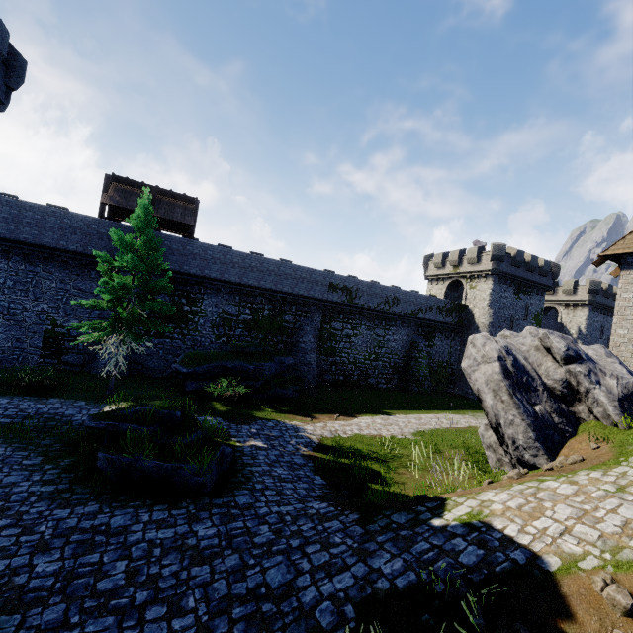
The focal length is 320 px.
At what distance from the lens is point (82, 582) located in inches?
221

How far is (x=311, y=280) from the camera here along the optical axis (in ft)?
92.8

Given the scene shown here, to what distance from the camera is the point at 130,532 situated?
6828 millimetres

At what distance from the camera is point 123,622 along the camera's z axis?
16.5ft

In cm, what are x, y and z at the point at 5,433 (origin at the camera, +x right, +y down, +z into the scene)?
(-1084, 409, 1103)

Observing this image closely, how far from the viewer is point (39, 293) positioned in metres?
20.7

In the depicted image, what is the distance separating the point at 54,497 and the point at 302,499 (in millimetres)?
6166

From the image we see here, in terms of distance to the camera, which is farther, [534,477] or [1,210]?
[1,210]

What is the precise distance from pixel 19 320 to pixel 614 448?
96.9 ft

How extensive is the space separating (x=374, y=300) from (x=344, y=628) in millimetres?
27698

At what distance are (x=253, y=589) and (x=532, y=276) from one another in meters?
41.8

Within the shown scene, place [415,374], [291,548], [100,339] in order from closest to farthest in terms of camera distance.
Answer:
[291,548] < [100,339] < [415,374]

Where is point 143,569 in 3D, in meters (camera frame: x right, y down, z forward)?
(-3.25, 4.76, 5.96)

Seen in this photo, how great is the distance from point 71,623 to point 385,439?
13.4 metres

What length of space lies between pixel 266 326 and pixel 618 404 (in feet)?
73.5

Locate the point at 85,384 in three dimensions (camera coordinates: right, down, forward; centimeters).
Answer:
(-1255, 368, 1720)

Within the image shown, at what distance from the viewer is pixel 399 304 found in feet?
107

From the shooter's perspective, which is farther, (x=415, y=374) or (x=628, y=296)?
(x=415, y=374)

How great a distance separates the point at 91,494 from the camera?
816 centimetres

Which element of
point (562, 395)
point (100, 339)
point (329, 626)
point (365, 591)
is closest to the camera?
point (329, 626)

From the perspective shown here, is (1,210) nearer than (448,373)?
Yes

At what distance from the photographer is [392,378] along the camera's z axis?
109ft

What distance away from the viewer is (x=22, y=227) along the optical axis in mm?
19812
